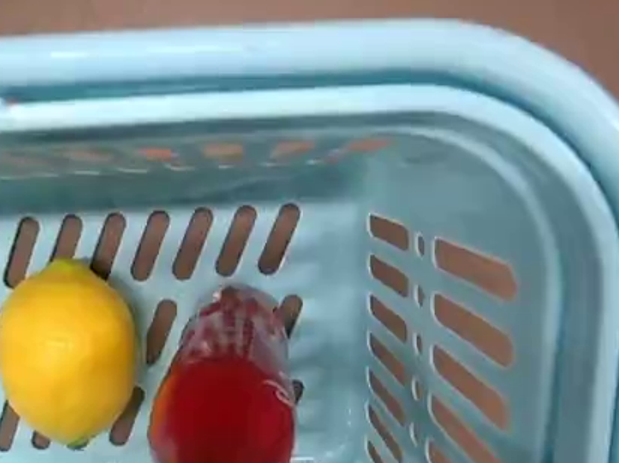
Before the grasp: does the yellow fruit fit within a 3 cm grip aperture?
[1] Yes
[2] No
2
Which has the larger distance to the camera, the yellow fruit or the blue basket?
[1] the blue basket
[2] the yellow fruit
2
